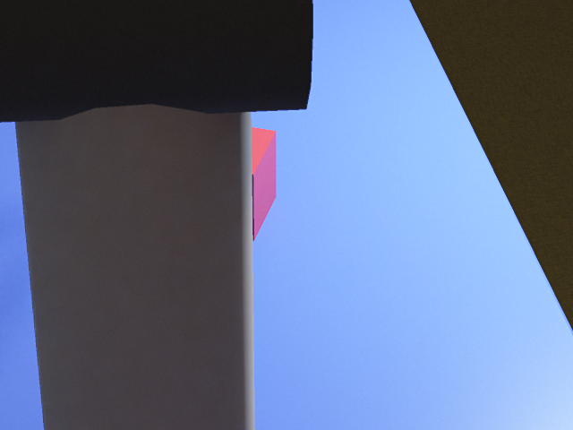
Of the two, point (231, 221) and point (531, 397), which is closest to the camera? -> point (231, 221)
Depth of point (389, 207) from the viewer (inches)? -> 40.1 inches
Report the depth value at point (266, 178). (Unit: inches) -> 39.3 inches
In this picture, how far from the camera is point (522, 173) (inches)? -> 90.4 inches
